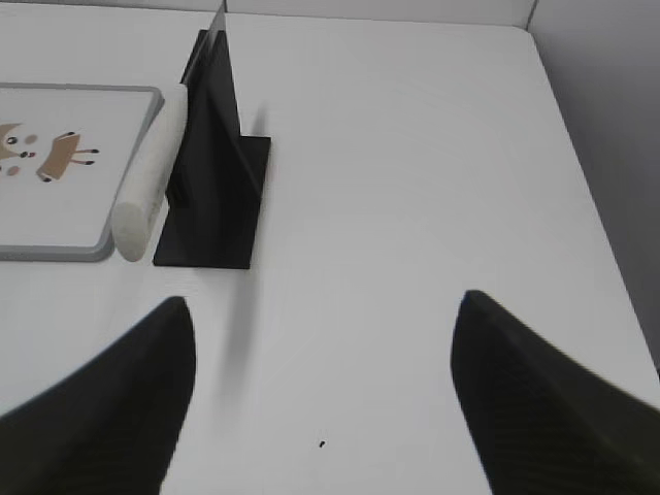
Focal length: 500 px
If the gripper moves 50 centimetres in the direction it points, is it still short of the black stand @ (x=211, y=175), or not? No
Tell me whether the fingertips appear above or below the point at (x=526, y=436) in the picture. In the picture, the fingertips are above the point at (x=526, y=436).
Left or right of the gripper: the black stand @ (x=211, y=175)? I'm going with left.
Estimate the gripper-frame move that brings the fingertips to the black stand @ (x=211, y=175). Move the gripper 8.3 centimetres to the left, 4.9 centimetres down and 26.9 centimetres forward.
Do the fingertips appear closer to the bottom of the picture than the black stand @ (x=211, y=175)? Yes.
